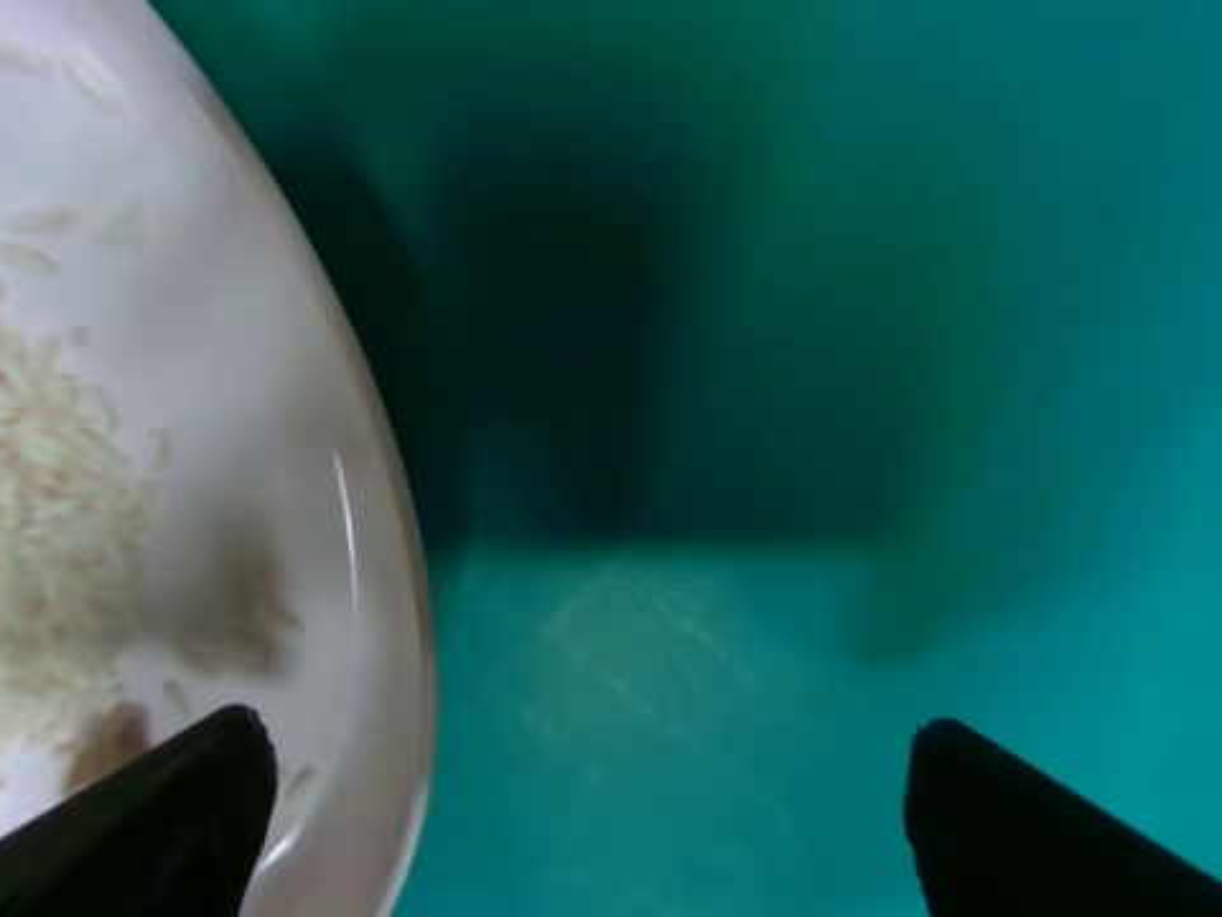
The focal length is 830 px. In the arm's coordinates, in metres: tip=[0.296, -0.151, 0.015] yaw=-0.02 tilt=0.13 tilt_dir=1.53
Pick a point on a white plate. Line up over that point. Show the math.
White plate: at (187, 291)
Where the gripper would land: (586, 648)
Error right in the picture ≈ -0.045 m
Error up in the picture ≈ 0.051 m
Picture right, in the arm's axes = (cos(yaw), sin(yaw)) = (cos(-0.02), sin(-0.02)) = (1.000, -0.020)
Picture up, in the arm's axes = (-sin(yaw), cos(yaw)) = (0.020, 1.000)
Move = error right × picture right + error up × picture up = -0.045 × (1.000, -0.020) + 0.051 × (0.020, 1.000) = (-0.044, 0.052) m
Goal = tip + move = (0.296, -0.151) + (-0.044, 0.052) = (0.252, -0.099) m
Length of the move = √((-0.044)² + 0.052²) = 0.068 m
Lined up already (within 0.02 m)? 0.068 ≥ 0.02, so no
